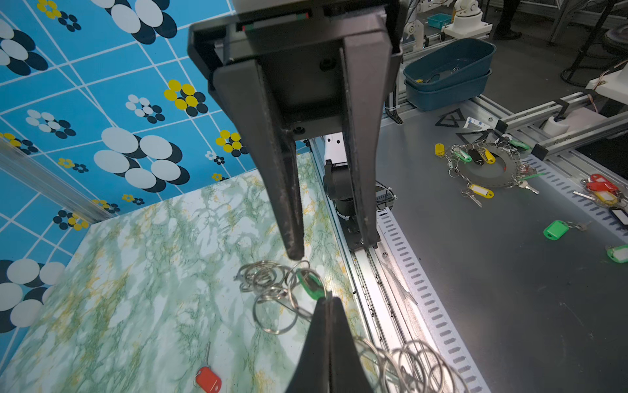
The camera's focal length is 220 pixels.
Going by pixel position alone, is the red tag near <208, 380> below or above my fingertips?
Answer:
below
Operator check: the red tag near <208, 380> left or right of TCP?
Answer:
left
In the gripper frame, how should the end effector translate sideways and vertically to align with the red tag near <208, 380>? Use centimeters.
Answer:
left 20.6, then down 37.1
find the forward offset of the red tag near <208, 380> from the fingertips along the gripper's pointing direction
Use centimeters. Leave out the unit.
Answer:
13.9
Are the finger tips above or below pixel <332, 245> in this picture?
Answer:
below
